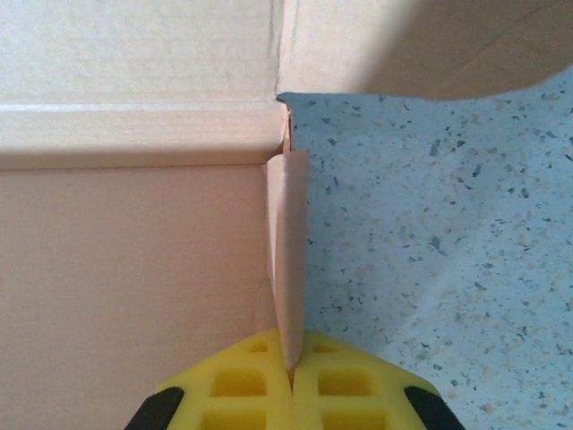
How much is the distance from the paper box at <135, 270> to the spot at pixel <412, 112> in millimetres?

106 mm

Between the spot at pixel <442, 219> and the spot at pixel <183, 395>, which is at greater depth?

the spot at pixel <442, 219>

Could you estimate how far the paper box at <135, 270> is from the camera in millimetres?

112 mm

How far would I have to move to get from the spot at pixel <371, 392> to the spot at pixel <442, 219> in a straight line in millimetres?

72 mm

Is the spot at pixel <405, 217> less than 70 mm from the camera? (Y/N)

N

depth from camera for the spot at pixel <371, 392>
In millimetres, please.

66 mm

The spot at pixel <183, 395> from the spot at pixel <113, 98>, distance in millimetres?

98 mm

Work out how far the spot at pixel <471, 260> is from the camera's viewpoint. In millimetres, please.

118 mm

